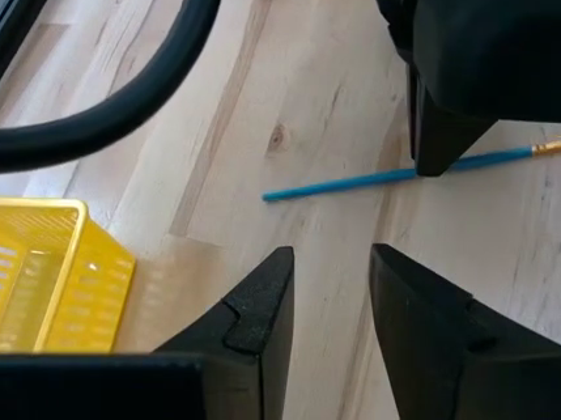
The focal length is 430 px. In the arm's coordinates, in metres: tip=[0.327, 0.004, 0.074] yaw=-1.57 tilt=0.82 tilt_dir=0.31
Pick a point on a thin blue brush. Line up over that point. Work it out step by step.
Thin blue brush: at (355, 182)
Where the gripper would land: (380, 311)
Error right in the image ≈ -0.008 m
Error up in the image ≈ 0.064 m
Image right, in the arm's axes = (cos(yaw), sin(yaw)) = (cos(-1.57), sin(-1.57)) = (0.001, -1.000)
Image up, in the arm's axes = (-sin(yaw), cos(yaw)) = (1.000, 0.001)
Move = error right · image right + error up · image up = -0.008 · (0.001, -1.000) + 0.064 · (1.000, 0.001) = (0.064, 0.008) m
New position = tip + move = (0.327, 0.004) + (0.064, 0.008) = (0.391, 0.012) m
Distance to move = √(0.064² + 0.008²) = 0.064 m
Lined up before moving (within 0.02 m)? 0.064 ≥ 0.02, so no
